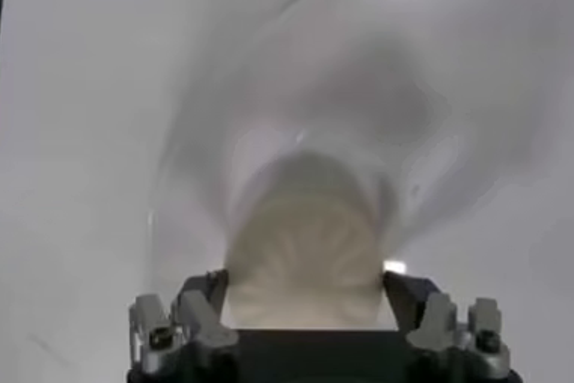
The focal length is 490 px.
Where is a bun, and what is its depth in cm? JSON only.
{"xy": [309, 249], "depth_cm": 23.5}
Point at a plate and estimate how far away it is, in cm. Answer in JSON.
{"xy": [549, 113], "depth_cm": 23.7}
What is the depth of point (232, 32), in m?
0.252
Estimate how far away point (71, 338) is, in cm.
26.9
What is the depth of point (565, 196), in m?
0.241
